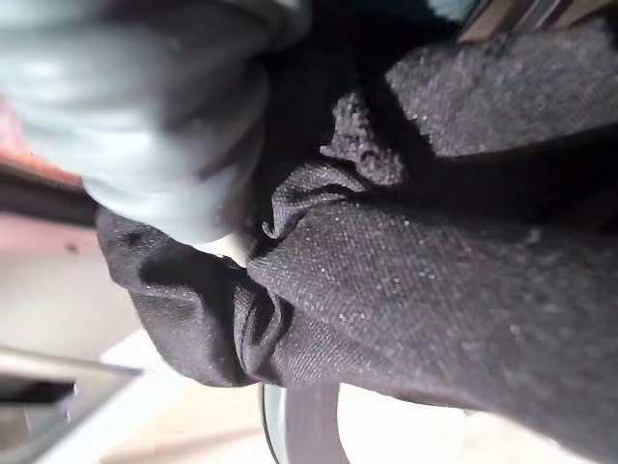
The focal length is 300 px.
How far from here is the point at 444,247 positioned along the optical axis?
7.0cm

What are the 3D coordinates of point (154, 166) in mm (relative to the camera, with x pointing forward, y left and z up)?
(62, 28, 16)

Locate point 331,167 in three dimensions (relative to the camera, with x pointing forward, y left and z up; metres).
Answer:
(0.067, -0.008, 0.017)

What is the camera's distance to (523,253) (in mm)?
65

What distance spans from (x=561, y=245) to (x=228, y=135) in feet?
0.24

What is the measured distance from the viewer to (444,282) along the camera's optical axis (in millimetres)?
70

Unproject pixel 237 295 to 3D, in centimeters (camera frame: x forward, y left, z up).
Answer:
(9.5, 1.8, -1.5)

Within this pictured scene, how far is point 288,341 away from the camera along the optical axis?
0.09m

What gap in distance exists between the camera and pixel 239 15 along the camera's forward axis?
0.180 ft

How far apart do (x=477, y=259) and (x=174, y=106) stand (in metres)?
0.07

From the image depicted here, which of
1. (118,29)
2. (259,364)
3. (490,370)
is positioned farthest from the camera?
(259,364)

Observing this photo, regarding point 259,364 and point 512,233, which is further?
point 259,364

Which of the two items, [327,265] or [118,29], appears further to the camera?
[327,265]

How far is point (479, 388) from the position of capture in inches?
2.67

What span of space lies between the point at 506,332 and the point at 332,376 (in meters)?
0.04

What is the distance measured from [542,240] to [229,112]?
0.235ft

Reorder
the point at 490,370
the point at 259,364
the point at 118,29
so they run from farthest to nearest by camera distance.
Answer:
the point at 259,364 → the point at 490,370 → the point at 118,29

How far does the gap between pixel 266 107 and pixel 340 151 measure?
20mm

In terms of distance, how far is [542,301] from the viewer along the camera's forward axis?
61 millimetres

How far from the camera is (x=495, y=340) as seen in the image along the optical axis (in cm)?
6.4

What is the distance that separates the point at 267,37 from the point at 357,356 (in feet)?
0.25

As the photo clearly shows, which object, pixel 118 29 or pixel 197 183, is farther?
pixel 197 183

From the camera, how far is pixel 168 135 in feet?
0.19
